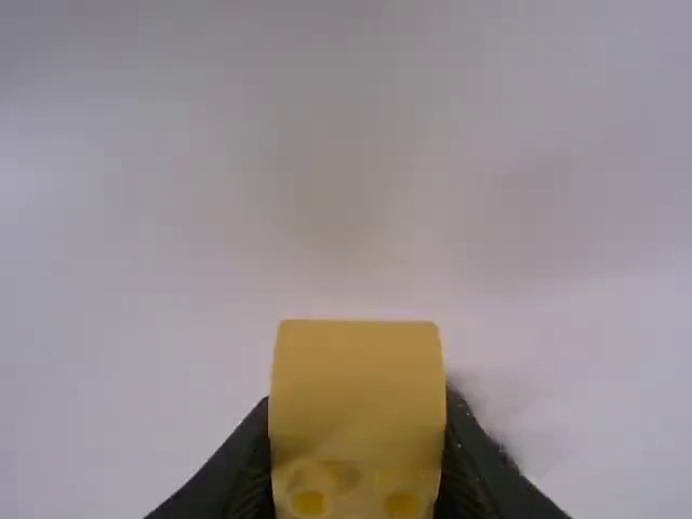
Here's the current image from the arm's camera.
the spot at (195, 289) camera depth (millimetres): 148
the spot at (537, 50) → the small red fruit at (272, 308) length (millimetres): Not in this picture.
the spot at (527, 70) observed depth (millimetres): 116
